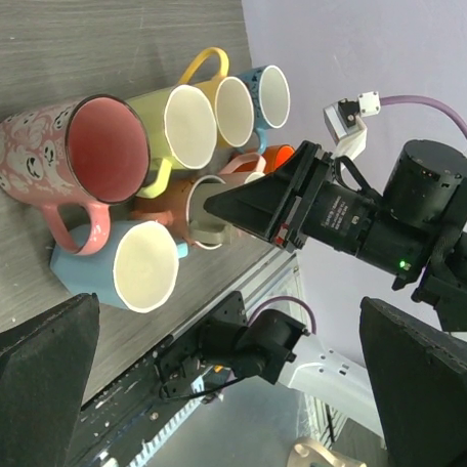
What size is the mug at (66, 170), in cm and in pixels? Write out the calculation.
Real span ≈ 12.3 cm
Opposite edges: (31, 204), (131, 108)
Span in the image = sqrt((131 - 31)^2 + (204 - 108)^2) = 139 px
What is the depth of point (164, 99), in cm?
41.8
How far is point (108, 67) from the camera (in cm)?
49.2
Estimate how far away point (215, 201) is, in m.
0.444
